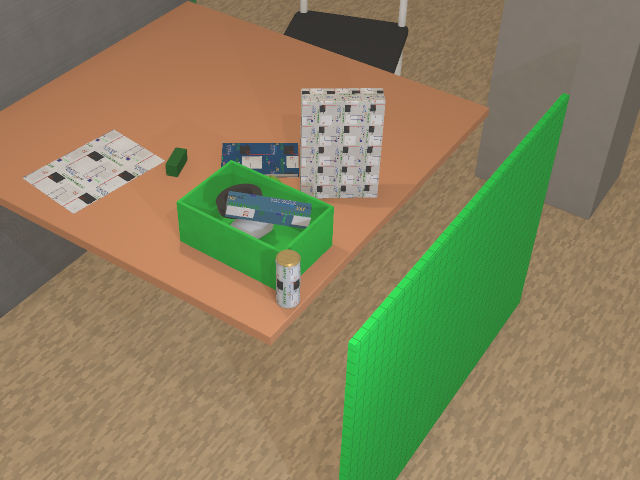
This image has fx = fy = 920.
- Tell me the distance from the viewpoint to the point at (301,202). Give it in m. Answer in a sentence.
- Relative to the camera, the point at (301,202) sits at a depth of 2.10 metres.
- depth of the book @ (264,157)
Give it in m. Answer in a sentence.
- Seen from the camera, the book @ (264,157) lies at a depth of 2.42 metres.
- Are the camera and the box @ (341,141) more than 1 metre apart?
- yes
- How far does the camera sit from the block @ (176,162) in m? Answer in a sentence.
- The picture puts the block @ (176,162) at a depth of 2.35 metres.
